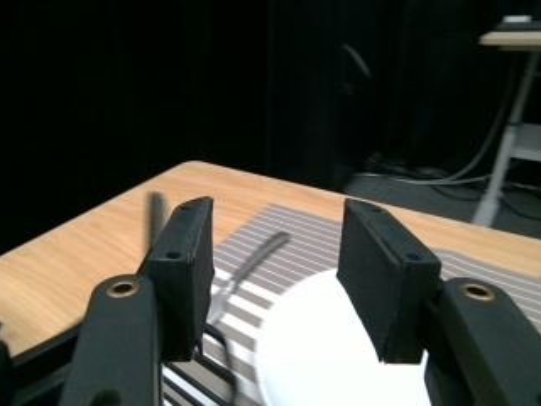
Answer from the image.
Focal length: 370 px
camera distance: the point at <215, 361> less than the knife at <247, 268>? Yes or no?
Yes

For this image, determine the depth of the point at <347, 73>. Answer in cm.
Roughly 151.9 centimetres

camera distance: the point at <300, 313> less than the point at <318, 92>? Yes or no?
Yes

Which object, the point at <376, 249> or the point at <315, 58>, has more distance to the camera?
The point at <315, 58>

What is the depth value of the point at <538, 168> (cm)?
Roughly 184.1 centimetres

